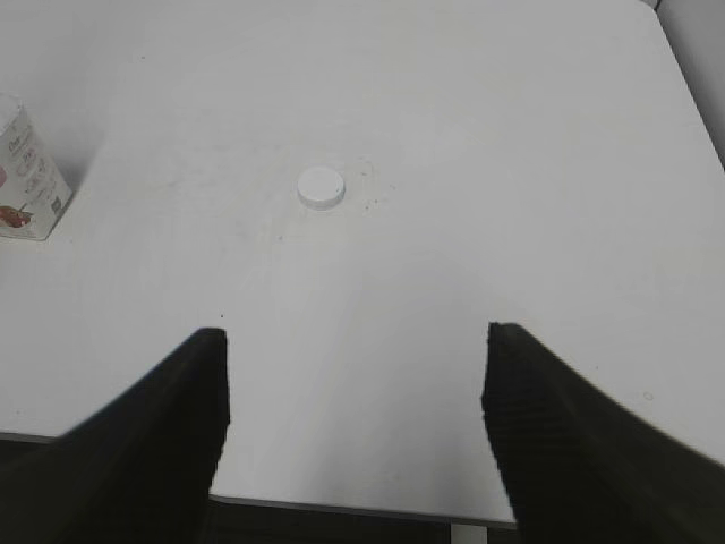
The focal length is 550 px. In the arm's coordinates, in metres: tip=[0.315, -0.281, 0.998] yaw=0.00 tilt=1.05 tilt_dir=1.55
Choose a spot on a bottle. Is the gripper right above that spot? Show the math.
Bottle: pixel (25, 177)
Where the gripper would land: (340, 542)
Offset right in the picture: about -0.221 m
Offset up in the picture: about 0.223 m
Picture right, in the arm's axes = (cos(yaw), sin(yaw)) = (cos(0.00), sin(0.00)) = (1.000, 0.000)
Picture up, in the arm's axes = (-sin(yaw), cos(yaw)) = (0.000, 1.000)
Move = offset right * picture right + offset up * picture up = -0.221 * (1.000, 0.000) + 0.223 * (0.000, 1.000) = (-0.221, 0.223) m
Goal = tip + move = (0.315, -0.281) + (-0.221, 0.223) = (0.094, -0.058) m
Length of the move = sqrt((-0.221)^2 + 0.223^2) = 0.314 m
Lined up (within 0.02 m)? 0.314 >= 0.02, so no
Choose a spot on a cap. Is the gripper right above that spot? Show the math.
Cap: pixel (321, 186)
Where the gripper would land: (340, 542)
Offset right in the picture: about -0.018 m
Offset up in the picture: about 0.262 m
Picture right, in the arm's axes = (cos(yaw), sin(yaw)) = (cos(0.00), sin(0.00)) = (1.000, 0.000)
Picture up, in the arm's axes = (-sin(yaw), cos(yaw)) = (0.000, 1.000)
Move = offset right * picture right + offset up * picture up = -0.018 * (1.000, 0.000) + 0.262 * (0.000, 1.000) = (-0.018, 0.262) m
Goal = tip + move = (0.315, -0.281) + (-0.018, 0.262) = (0.297, -0.019) m
Length of the move = sqrt((-0.018)^2 + 0.262^2) = 0.263 m
Lined up (within 0.02 m)? 0.263 >= 0.02, so no
